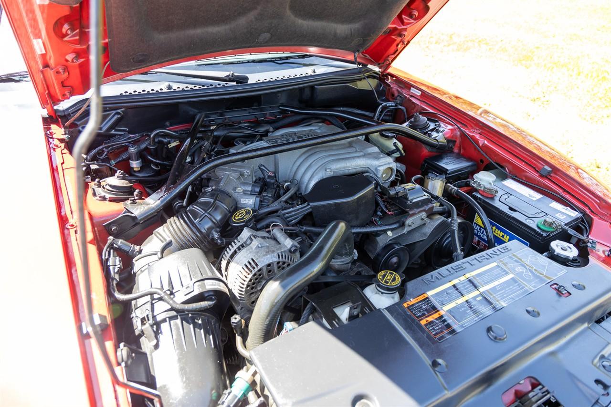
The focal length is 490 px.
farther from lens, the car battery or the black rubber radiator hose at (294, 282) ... the car battery
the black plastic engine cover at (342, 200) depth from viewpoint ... 42.5in
